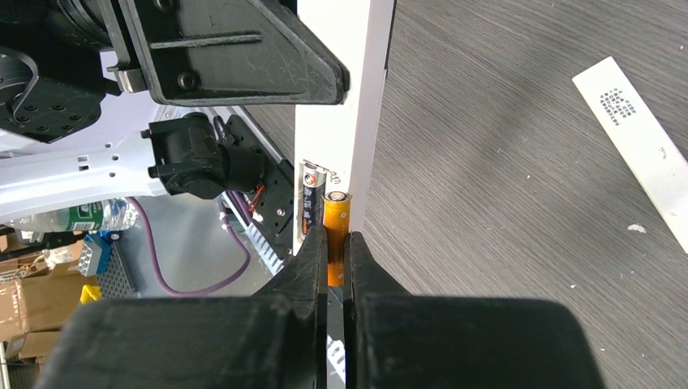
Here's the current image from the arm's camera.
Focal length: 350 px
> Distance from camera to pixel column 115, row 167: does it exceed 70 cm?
no
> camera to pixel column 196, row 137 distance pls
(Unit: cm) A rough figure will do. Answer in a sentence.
Looking through the camera, pixel column 196, row 137 is about 39 cm away.
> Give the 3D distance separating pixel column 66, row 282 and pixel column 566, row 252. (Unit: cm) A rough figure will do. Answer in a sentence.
Pixel column 66, row 282 and pixel column 566, row 252 sit about 344 cm from each other.
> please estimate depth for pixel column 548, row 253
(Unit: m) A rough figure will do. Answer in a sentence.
From the lens, pixel column 548, row 253 is about 0.29 m away.
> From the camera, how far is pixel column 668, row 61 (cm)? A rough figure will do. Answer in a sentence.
Along the camera's viewing axis, pixel column 668, row 61 is 25 cm out.
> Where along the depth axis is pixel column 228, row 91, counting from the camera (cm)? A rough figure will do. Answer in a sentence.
The z-distance from the camera to pixel column 228, row 91 is 14 cm.
